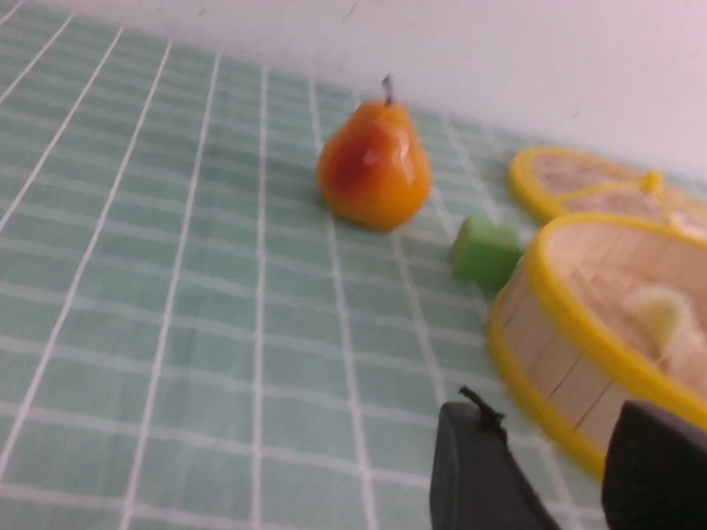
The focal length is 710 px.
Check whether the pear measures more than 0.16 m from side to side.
No
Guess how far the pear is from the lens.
0.433 m
